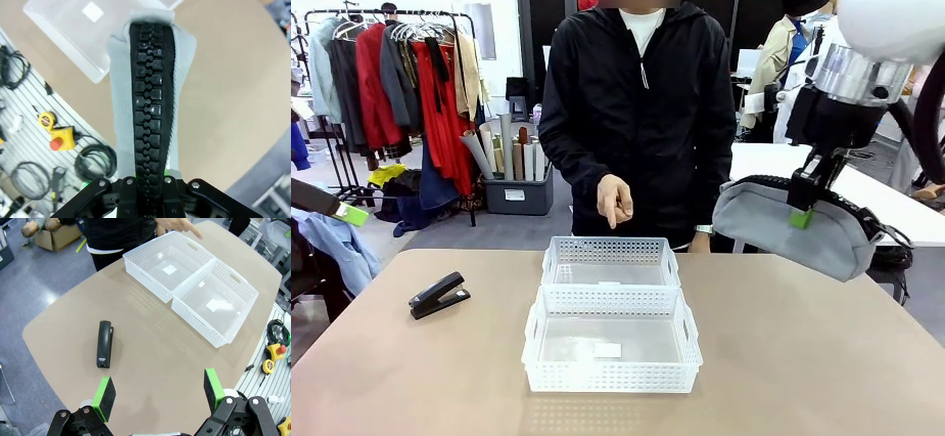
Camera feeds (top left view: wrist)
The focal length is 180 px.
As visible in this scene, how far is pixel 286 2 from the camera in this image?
1.078 meters

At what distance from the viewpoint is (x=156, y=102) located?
0.306 feet

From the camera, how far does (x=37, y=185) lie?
0.666 meters

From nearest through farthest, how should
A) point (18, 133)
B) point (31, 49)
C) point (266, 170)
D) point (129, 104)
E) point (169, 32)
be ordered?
point (169, 32), point (129, 104), point (31, 49), point (18, 133), point (266, 170)

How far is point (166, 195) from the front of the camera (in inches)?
3.56

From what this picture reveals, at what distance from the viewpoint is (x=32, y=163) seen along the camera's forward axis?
641 mm

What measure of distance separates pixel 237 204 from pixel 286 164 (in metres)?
2.086

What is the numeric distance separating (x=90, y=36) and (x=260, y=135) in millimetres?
559

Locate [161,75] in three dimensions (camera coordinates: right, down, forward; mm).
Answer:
(8, -17, 92)

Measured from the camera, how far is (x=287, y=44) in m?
0.410

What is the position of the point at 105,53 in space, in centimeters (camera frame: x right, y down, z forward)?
(-9.8, -13.6, 42.5)

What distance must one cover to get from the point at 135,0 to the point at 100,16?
0.095 m

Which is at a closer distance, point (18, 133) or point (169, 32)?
point (169, 32)

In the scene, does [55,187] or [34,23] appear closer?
[34,23]

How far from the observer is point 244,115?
1.518 feet

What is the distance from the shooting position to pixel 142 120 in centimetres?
9.5

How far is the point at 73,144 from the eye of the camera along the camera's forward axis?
0.585 meters

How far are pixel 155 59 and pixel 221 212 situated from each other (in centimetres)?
8.8

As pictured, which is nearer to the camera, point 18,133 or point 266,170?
point 18,133

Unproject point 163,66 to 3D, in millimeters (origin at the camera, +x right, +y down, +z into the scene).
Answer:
(9, -22, 92)

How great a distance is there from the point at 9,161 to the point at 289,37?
5.589 ft

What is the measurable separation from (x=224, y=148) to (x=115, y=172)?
38.9 cm

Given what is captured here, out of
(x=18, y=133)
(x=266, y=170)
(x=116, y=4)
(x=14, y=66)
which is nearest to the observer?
(x=116, y=4)
